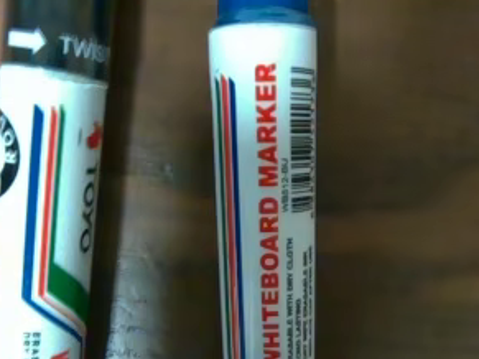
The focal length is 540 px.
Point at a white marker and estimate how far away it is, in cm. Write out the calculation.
Location: (262, 37)
Edges: (219, 252), (315, 252)
Size in the image = 315 − 219 = 96 px
Physical size ≈ 1.4 cm
Depth = focal length × physical size ÷ size in the image = 540 × 1.4 ÷ 96 = 7.9 cm
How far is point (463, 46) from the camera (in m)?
0.090
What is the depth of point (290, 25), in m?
0.073
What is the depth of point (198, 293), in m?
0.095
